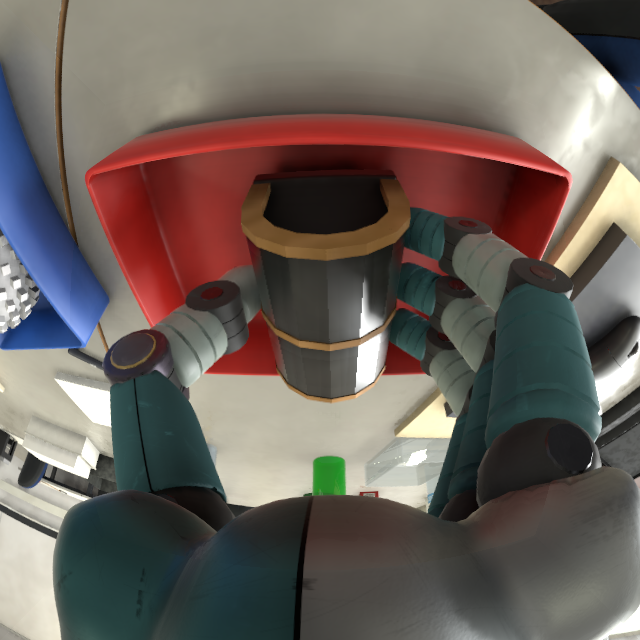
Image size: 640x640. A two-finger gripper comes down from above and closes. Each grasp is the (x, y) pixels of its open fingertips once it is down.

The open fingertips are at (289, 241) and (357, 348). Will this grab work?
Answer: No

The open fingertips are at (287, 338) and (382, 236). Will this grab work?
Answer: No

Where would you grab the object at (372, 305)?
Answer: [[249, 305], [409, 301]]

